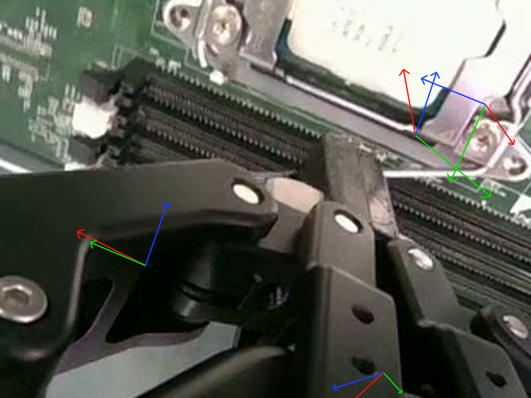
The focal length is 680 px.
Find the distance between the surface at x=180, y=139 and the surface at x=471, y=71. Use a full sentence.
A straight line from the surface at x=180, y=139 to the surface at x=471, y=71 would be 3.2 inches long.
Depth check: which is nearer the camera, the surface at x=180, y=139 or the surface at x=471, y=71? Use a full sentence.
Between the surface at x=180, y=139 and the surface at x=471, y=71, the lens is nearest to the surface at x=471, y=71.
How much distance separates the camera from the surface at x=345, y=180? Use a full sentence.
The z-distance from the camera to the surface at x=345, y=180 is 5.5 inches.
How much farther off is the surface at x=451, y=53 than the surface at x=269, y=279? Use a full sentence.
Behind the surface at x=269, y=279, at a greater camera distance, sits the surface at x=451, y=53, by 1.8 inches.
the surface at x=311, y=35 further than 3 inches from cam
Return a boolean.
True
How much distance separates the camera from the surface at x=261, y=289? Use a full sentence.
In camera coordinates, the surface at x=261, y=289 has a depth of 4.4 inches.
